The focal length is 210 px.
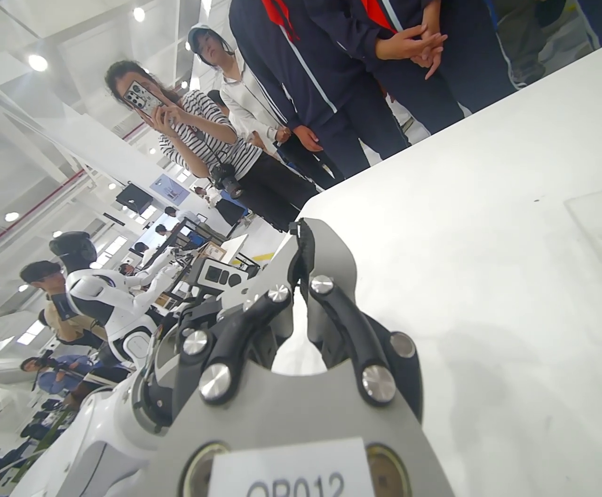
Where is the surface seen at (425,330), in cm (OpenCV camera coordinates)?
(10.7, 9.5, 20.4)

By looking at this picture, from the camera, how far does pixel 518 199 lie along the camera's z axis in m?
0.213

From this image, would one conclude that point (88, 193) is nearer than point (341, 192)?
No

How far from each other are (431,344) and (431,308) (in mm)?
34

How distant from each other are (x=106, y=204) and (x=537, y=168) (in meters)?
5.290

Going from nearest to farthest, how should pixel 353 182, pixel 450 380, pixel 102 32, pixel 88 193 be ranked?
pixel 450 380
pixel 353 182
pixel 102 32
pixel 88 193

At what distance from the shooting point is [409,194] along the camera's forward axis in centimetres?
34.2

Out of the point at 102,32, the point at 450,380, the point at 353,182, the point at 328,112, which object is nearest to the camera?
the point at 450,380

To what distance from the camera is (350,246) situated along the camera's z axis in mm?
377

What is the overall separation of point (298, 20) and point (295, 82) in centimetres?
16.1

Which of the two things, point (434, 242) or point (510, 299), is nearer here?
point (510, 299)

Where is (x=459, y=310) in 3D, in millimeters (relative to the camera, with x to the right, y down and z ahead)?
(132, 72, 193)

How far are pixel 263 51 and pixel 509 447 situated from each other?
104.7 centimetres

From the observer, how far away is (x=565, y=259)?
16.0cm

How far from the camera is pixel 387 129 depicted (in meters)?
0.872

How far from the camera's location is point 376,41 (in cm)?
60.7

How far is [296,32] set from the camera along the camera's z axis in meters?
0.689

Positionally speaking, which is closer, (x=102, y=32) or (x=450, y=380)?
(x=450, y=380)

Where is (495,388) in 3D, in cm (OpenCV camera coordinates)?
(12.6, 10.9, 14.7)

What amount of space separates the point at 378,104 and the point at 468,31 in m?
0.311

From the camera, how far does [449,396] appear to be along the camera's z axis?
16.3 cm

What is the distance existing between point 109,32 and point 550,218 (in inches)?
188.82

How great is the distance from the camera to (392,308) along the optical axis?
245 mm
